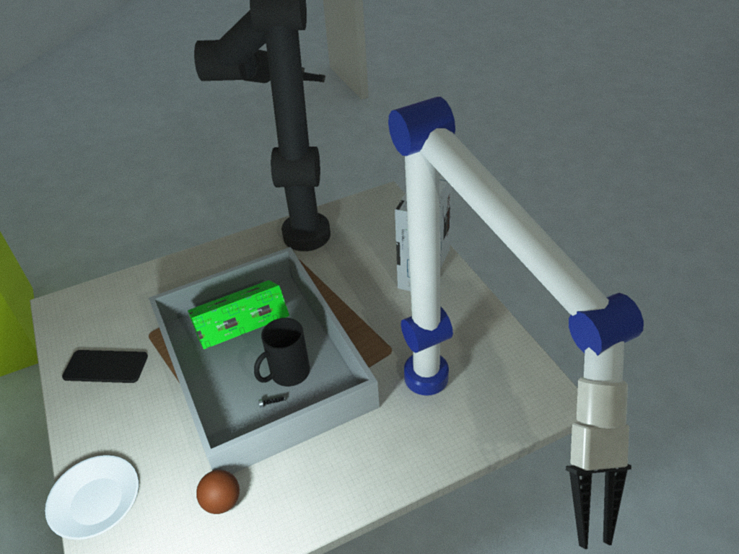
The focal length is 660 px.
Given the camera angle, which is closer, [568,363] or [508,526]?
[508,526]

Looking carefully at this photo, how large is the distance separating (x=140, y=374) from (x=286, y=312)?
0.30 meters

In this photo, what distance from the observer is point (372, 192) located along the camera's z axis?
5.365ft

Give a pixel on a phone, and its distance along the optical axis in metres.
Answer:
(105, 366), 1.266 metres

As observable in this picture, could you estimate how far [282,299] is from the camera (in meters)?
1.26

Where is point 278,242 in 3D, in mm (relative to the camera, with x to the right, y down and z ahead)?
(-209, -78, 1517)

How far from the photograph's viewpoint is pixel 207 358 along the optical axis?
127.2 centimetres

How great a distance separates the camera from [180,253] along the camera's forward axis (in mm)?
1508

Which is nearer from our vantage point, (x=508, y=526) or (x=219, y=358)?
(x=219, y=358)

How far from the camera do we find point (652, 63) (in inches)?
134.88

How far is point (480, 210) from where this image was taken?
84.6 cm

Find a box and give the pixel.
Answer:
(238, 313)

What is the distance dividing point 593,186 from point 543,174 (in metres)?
0.21

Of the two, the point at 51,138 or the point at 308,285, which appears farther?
the point at 51,138

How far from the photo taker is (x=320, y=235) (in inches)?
58.09

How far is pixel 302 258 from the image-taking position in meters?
1.47

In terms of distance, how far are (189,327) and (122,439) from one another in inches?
10.43

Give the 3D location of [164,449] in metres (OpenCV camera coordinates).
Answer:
(-0.351, 0.295, 1.137)

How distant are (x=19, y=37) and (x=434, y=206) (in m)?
3.71
